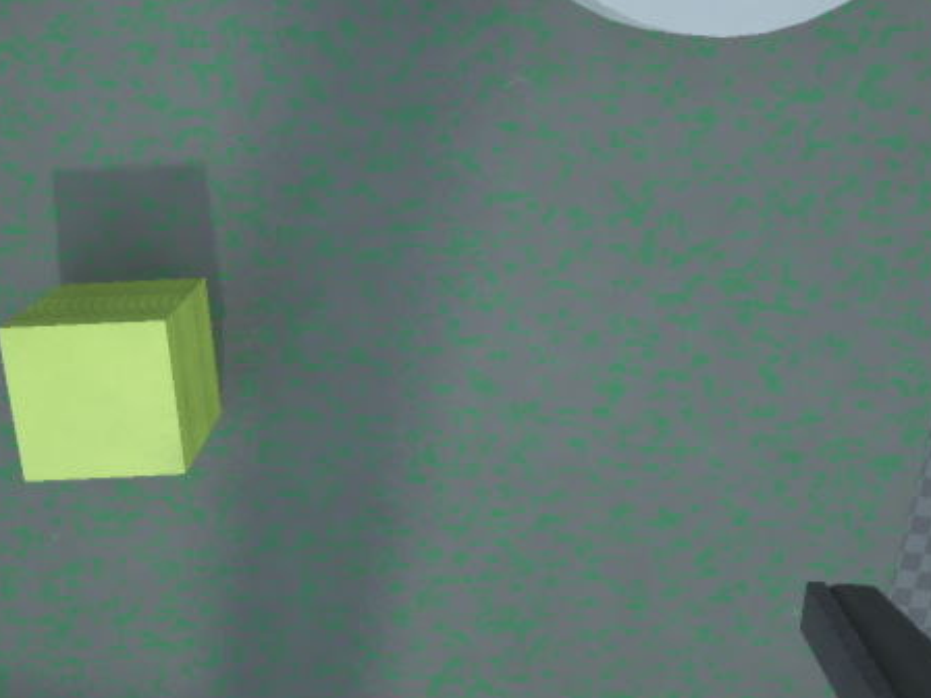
* **EE vertical move in image to aim at the surface at 786,605:** down
* **L/R of the cube near 111,379 w.r.t. gripper:** left
* **remaining stroke from fingertips to the cube near 111,379 (inches):** 5.6
